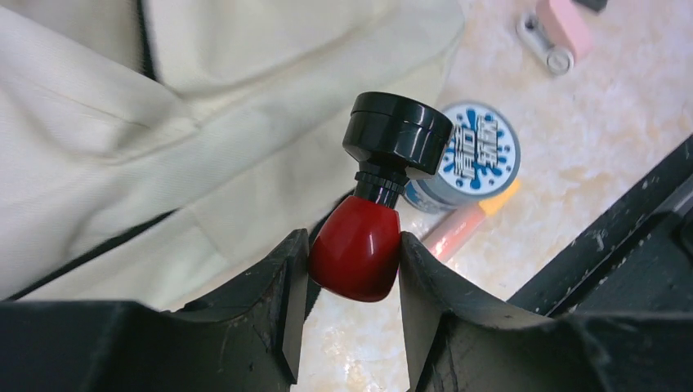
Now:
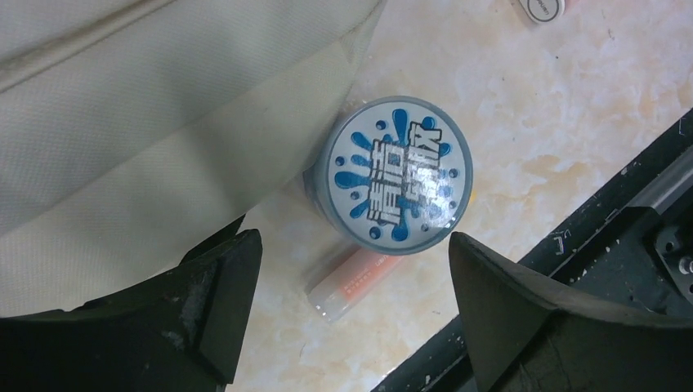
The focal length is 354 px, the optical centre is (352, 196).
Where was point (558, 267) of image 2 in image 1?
[601, 261]
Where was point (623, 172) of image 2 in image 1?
[645, 185]
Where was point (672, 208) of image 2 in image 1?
[690, 210]
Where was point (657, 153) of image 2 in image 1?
[670, 169]
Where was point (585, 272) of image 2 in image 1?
[624, 260]
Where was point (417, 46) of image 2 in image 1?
[472, 91]
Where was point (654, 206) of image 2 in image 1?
[675, 210]
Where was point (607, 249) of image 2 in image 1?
[640, 243]
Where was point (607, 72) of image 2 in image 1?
[615, 107]
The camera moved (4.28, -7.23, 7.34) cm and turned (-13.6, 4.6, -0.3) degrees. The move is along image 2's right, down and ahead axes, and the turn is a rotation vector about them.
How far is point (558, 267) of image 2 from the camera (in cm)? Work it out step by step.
In image 1: (601, 261)
Lens distortion: small
Corrected for the turn = (601, 261) rotated by (13.6, -4.6, 0.3) degrees = (557, 176)
Shift in y = 176 - 267 = -91 px
Pixels from centre = 176 - 196 = -20 px
Depth = (focal length * move down - pixels from centre * move ahead) / shift = (354 * (-7.23) - (-20) * 7.34) / (-91) = (-2559.42 - (-146.8)) / (-91) = -2412.62 / (-91) = 26.5 cm
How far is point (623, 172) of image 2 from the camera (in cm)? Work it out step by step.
In image 1: (645, 185)
Lens distortion: small
Corrected for the turn = (645, 185) rotated by (13.6, -4.6, 0.3) degrees = (609, 103)
Shift in y = 103 - 172 = -69 px
Pixels from centre = 103 - 196 = -93 px
Depth = (focal length * move down - pixels from centre * move ahead) / shift = (354 * (-7.23) - (-93) * 7.34) / (-69) = (-2559.42 - (-682.62)) / (-69) = -1876.8 / (-69) = 27.2 cm
